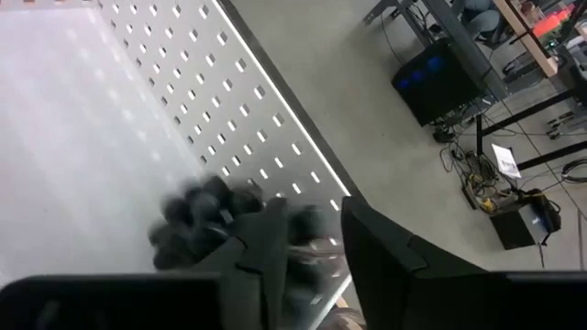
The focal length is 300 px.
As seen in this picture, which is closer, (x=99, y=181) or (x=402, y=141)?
(x=99, y=181)

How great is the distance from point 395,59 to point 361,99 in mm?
878

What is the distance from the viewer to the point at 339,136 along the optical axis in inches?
71.35

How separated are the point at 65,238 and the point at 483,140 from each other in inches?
128.86

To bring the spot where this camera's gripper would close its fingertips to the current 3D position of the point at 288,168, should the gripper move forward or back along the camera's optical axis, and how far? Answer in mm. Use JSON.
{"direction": "forward", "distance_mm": 78}

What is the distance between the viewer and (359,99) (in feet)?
6.87

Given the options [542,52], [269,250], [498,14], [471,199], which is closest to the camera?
[269,250]

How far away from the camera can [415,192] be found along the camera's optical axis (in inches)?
79.61

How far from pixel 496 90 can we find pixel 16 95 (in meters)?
2.56

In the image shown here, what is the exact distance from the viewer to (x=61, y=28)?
23.5 cm

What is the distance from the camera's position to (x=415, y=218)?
75.16 inches

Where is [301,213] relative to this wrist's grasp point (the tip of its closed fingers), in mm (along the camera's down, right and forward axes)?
(13, -5, 80)

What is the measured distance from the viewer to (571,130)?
426.5 centimetres

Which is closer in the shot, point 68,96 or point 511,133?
point 68,96

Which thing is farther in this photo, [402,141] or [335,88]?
[402,141]

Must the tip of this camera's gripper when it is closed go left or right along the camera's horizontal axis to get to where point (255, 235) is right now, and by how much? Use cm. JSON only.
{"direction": "left", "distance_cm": 2.0}

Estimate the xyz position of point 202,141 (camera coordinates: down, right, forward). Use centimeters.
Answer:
(-1.7, -7.1, 23.8)

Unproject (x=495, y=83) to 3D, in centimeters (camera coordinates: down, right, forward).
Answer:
(-55.5, 143.7, 208.1)

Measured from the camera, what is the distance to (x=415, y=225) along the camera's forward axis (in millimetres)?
1878

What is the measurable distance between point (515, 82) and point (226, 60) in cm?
275.3

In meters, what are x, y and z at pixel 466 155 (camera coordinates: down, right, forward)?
(-0.066, 1.575, 2.675)

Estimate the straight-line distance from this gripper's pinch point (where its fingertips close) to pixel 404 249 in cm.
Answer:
4.5

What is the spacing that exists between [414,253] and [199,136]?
0.663 feet

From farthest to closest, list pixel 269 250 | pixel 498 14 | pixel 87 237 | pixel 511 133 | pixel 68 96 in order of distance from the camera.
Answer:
pixel 511 133 → pixel 498 14 → pixel 68 96 → pixel 87 237 → pixel 269 250

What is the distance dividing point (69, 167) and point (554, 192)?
453.6 centimetres

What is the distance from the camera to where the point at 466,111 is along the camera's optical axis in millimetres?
2318

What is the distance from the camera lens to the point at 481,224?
2.35 metres
